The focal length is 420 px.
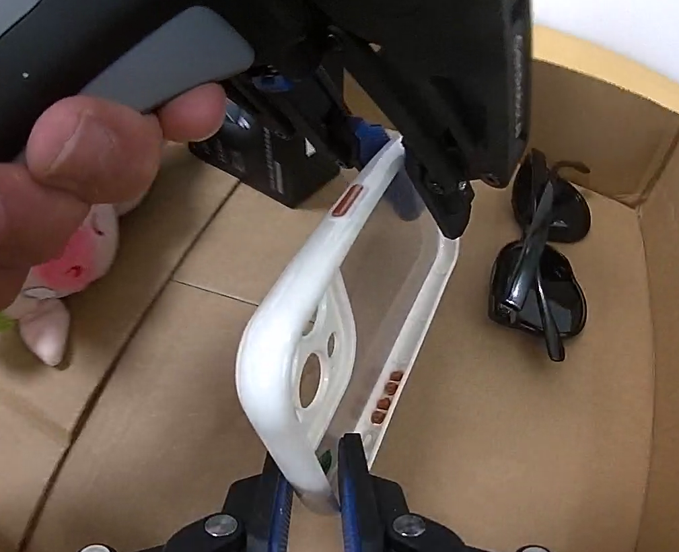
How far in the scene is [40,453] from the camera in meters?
0.145

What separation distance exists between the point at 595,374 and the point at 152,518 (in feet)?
0.681

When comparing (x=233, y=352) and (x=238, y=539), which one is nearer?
(x=238, y=539)

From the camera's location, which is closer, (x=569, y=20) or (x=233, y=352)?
(x=233, y=352)

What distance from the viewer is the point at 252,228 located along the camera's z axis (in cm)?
22.7

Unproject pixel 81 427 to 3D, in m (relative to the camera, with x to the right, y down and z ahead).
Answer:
(-0.119, 0.067, 0.156)

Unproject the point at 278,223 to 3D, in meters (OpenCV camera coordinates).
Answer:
(-0.034, -0.030, 0.229)

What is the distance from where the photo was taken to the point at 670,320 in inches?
6.46

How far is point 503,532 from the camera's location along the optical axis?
12.8 cm

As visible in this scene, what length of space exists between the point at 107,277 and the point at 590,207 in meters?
0.303

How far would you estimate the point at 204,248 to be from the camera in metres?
0.219

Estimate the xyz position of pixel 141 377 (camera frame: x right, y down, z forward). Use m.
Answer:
(-0.091, 0.045, 0.171)

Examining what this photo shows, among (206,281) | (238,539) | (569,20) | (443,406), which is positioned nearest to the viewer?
(238,539)

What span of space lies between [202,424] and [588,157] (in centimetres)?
27.8

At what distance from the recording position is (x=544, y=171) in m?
0.221

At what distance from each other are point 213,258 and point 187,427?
3.65 inches

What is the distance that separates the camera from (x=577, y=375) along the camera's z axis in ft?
0.549

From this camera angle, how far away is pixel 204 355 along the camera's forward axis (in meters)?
0.179

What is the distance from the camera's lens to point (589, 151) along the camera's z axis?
23.2cm

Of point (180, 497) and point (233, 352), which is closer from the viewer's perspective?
point (180, 497)

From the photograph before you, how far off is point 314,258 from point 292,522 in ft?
0.339

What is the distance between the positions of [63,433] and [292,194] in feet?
0.573

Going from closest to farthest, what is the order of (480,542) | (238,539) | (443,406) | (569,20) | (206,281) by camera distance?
(238,539) < (480,542) < (443,406) < (206,281) < (569,20)
